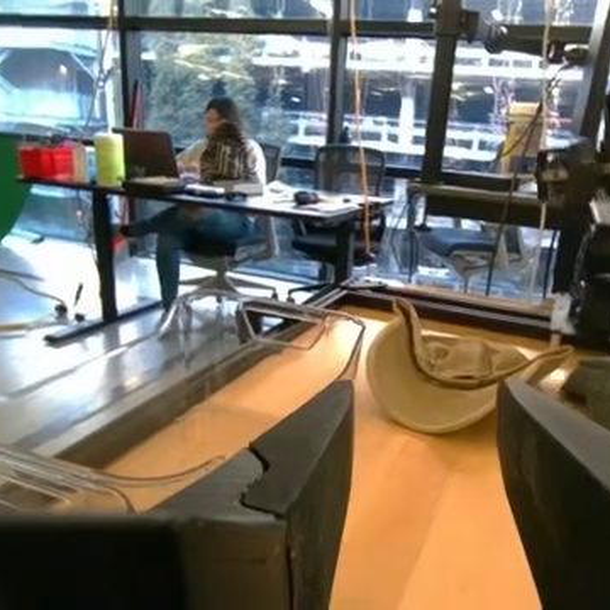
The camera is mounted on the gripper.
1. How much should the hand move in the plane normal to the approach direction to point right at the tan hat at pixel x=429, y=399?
3.6 centimetres right and 20.1 centimetres down
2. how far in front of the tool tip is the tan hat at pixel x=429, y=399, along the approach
36.4 centimetres
